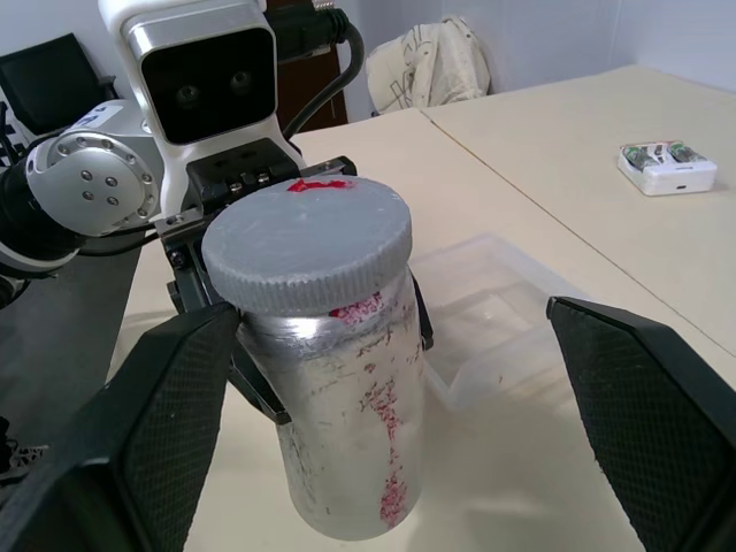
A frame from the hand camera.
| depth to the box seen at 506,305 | 12.6 inches |
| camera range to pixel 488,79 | 43.6 inches |
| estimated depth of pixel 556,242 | 14.9 inches |
